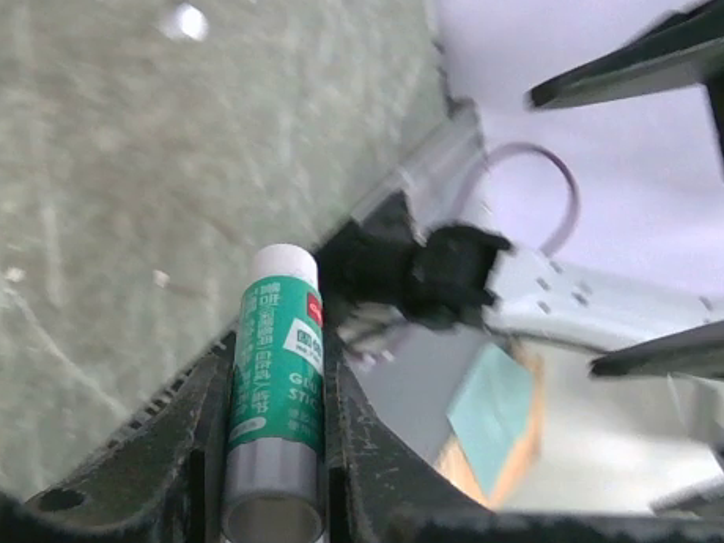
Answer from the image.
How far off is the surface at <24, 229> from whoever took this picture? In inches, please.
roughly 15 inches

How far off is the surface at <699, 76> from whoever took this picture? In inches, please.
roughly 8 inches

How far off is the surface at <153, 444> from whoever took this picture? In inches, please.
roughly 4 inches

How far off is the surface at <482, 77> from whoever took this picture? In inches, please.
roughly 32 inches

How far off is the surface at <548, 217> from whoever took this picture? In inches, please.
roughly 34 inches

